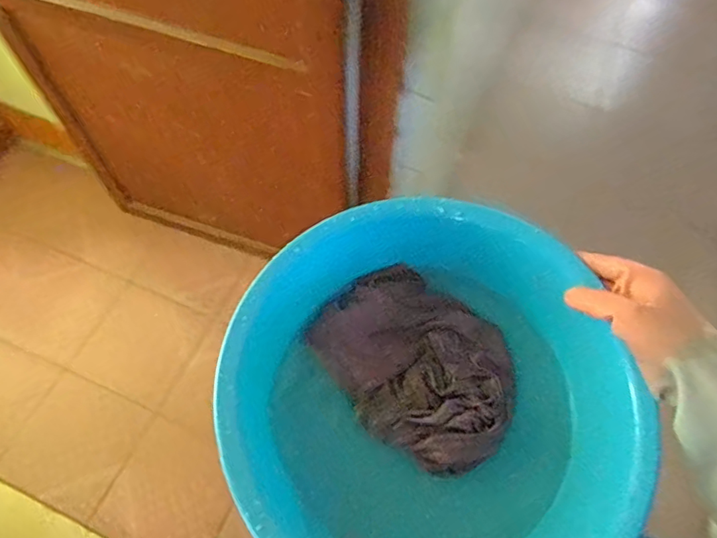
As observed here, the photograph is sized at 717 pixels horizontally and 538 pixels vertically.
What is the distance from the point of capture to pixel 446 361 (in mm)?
475

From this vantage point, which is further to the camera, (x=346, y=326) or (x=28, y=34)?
(x=28, y=34)

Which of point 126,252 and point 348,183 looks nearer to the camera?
point 348,183

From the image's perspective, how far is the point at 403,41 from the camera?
2.607ft

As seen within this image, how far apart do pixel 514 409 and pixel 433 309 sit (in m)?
0.12

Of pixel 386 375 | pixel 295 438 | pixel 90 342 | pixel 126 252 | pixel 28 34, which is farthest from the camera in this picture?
pixel 126 252

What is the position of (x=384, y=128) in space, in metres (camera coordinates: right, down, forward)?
(0.049, -0.270, 0.975)

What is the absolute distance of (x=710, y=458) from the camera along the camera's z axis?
1.185 feet

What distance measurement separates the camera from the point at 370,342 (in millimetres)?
479

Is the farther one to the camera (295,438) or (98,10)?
(98,10)

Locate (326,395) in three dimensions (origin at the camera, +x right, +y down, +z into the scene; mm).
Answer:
(-29, 114, 454)

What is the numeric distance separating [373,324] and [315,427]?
108 mm

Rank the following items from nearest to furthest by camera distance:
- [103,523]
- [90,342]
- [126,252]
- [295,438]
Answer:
[295,438], [103,523], [90,342], [126,252]

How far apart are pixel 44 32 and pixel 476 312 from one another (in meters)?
1.11

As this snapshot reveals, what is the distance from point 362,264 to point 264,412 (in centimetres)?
16.2

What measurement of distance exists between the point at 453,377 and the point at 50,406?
1315mm

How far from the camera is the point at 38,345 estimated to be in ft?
4.82

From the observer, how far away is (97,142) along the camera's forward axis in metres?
1.35

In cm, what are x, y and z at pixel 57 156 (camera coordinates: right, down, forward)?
(-99.9, -37.3, 168.3)

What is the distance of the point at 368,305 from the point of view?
0.49 meters

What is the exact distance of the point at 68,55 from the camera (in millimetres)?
1122

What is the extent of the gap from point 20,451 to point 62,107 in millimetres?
885

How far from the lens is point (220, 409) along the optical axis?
38.7 centimetres
